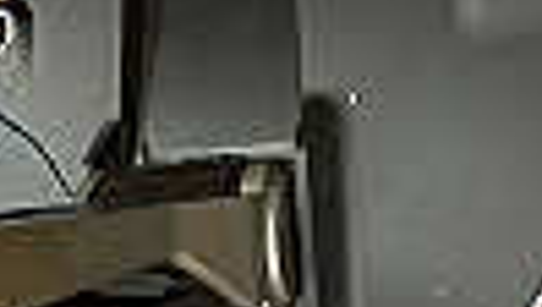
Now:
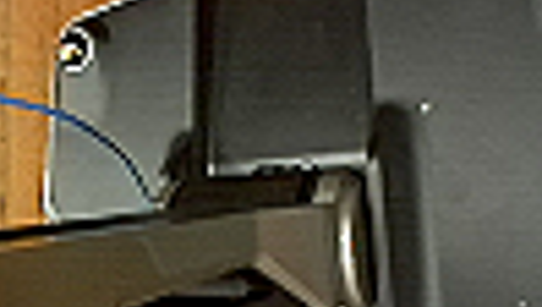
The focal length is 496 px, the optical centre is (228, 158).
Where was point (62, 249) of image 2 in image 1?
on the gripper
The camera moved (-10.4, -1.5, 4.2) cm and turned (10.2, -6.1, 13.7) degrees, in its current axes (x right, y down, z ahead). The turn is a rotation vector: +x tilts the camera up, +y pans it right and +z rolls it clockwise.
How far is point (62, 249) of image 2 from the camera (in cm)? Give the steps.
Match in image 1: it moves with the camera, so can't triangulate
Estimated depth ≈ 16.8 cm
